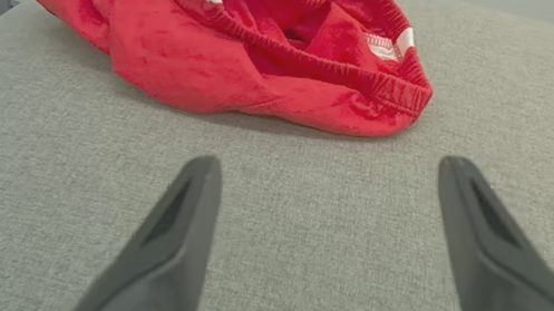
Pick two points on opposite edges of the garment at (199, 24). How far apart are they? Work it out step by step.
Real span ≈ 24.1 cm
Endpoints: (38, 1), (418, 56)
Span in the image = sqrt((418 - 38)^2 + (56 - 1)^2) = 384 px
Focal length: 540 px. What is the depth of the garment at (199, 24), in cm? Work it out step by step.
Depth = focal length * real span / span in the image = 540 * 24.1 / 384 = 33.9 cm
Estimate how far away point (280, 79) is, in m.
0.300
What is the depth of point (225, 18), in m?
0.299
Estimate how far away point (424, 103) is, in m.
0.314
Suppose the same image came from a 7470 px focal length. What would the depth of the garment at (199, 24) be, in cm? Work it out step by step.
Depth = focal length * real span / span in the image = 7470 * 24.1 / 384 = 468.8 cm
